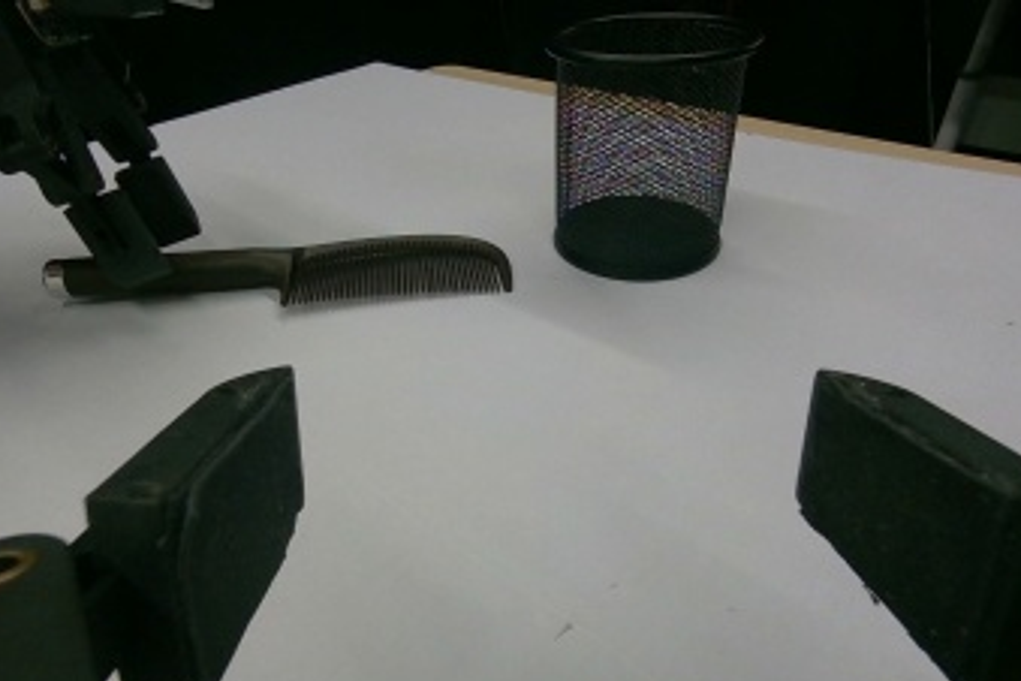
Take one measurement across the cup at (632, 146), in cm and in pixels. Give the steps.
Physical size ≈ 7.3 cm
Endpoints: (558, 146), (730, 146)
Size in pixels = 730 − 558 = 172 px
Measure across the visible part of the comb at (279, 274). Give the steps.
Physical size ≈ 21.3 cm
Endpoints: (53, 289), (507, 260)
Size in pixels = √((507 − 53)² + (289 − 260)²) = 455 px
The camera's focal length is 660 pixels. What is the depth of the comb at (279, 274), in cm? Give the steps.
Depth = focal length × physical size / size in pixels = 660 × 21.3 / 455 = 30.9 cm
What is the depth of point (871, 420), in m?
0.080
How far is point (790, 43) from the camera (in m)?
1.561
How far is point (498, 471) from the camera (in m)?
0.215
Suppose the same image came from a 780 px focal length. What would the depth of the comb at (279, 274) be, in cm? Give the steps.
Depth = focal length × physical size / size in pixels = 780 × 21.3 / 455 = 36.5 cm
